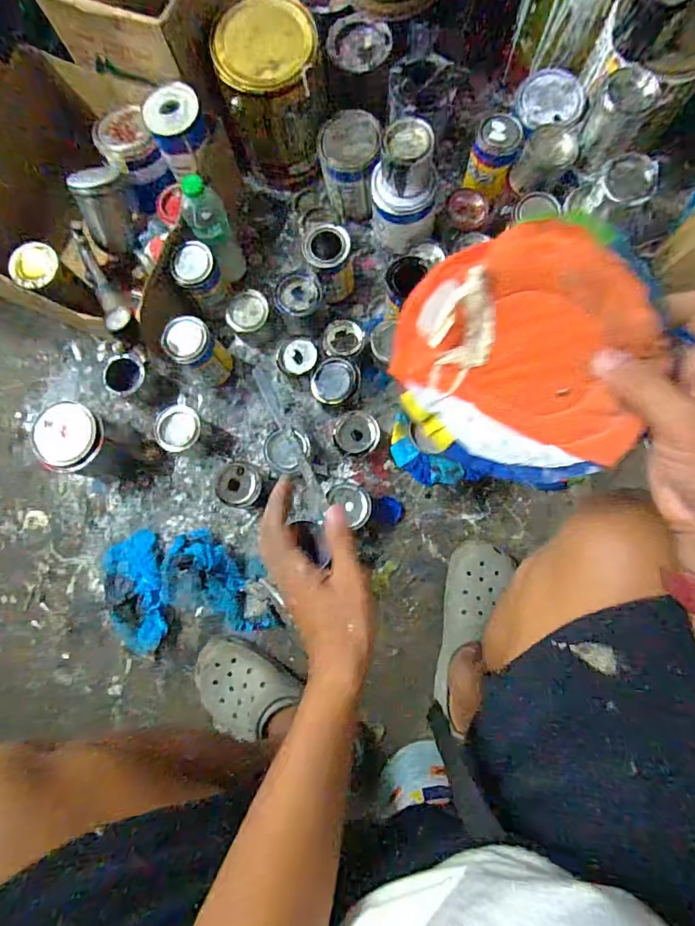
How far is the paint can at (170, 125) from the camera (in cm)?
73.6
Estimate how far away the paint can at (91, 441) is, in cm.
77.9
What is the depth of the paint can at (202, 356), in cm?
78.4
